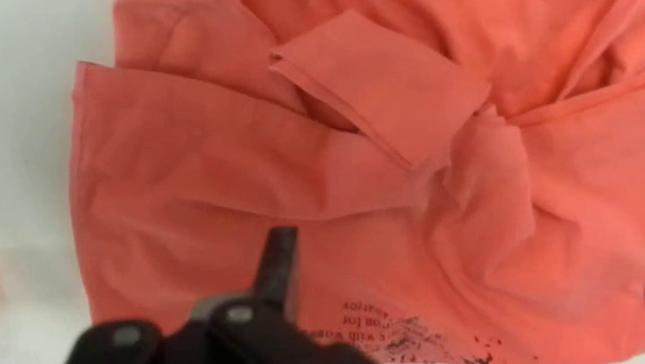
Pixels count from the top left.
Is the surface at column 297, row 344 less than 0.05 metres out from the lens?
No

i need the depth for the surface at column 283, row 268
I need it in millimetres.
Around 135 millimetres

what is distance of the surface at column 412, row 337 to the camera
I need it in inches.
Around 14.1 inches

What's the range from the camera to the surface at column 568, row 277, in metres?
Around 0.336 metres

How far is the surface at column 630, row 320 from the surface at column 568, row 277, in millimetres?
Around 57 millimetres

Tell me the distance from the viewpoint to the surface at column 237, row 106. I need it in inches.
Around 13.0 inches

